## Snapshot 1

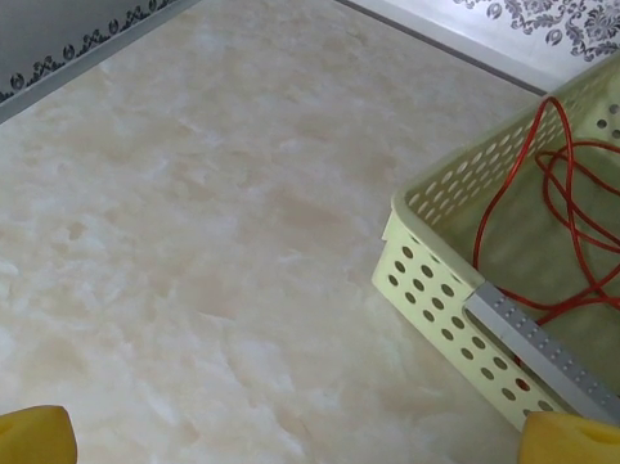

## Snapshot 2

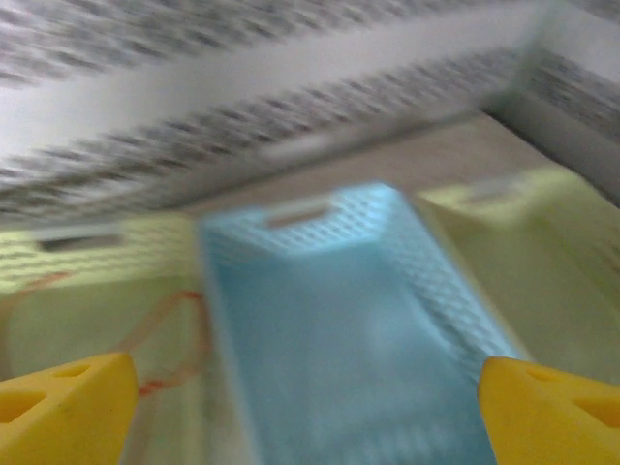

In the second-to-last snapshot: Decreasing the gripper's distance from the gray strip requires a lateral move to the right.
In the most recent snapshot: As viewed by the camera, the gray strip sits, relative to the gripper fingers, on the left.
